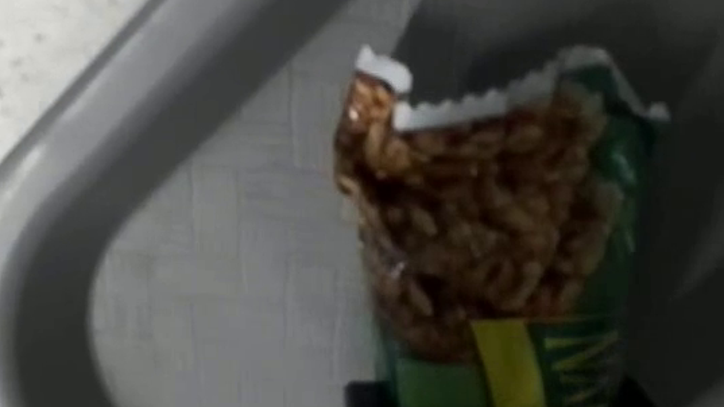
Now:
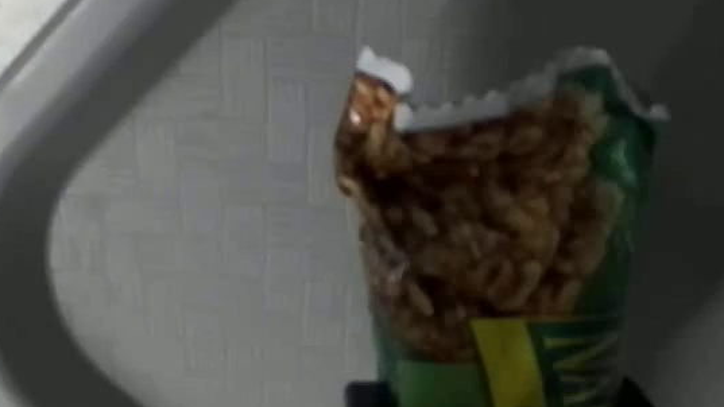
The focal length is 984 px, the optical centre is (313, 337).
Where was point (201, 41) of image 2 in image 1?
[269, 82]
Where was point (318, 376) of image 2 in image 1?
out of view
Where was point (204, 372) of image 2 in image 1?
out of view
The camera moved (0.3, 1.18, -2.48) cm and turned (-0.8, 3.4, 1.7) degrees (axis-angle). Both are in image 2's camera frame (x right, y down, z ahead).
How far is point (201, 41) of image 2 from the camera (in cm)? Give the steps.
Match in image 1: (269, 82)
Lens distortion: small
With the camera's turn undone = (269, 82) rotated by (0.8, -3.4, -1.7) degrees = (202, 68)
Parallax in y = 68 − 41 = 27 px
Pixels from centre = 68 − 337 = -269 px
Depth = (focal length × move down − pixels from centre × move ahead) ÷ parallax = (984 × 1.18 − (-269) × (-2.48)) ÷ 27 = (1161.12 − 667.12) ÷ 27 = 494 ÷ 27 = 18.3 cm
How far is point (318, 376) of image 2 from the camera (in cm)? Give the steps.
Match in image 1: out of view, so can't triangulate
Depth by eye ≈ 21.6 cm
